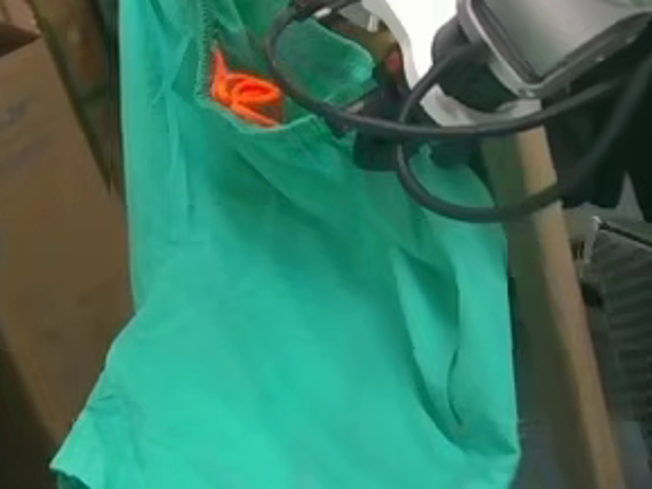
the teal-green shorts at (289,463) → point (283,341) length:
2.5 inches
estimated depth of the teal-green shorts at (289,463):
18.2 inches
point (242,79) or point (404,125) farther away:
Point (242,79)
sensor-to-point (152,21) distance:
17.7 inches
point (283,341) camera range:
19.1 inches
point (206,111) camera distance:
18.2 inches
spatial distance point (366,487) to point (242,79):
8.4 inches
